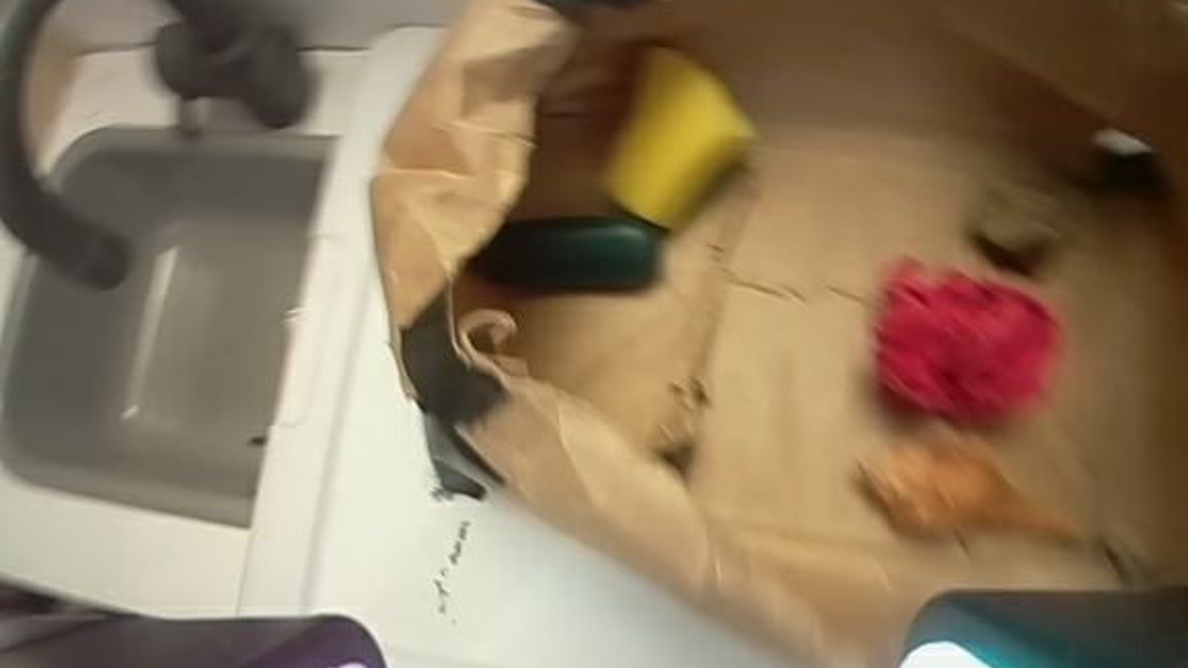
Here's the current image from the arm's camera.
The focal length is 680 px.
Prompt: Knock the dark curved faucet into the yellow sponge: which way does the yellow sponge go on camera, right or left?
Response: Right.

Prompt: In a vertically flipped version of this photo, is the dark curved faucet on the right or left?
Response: Left.

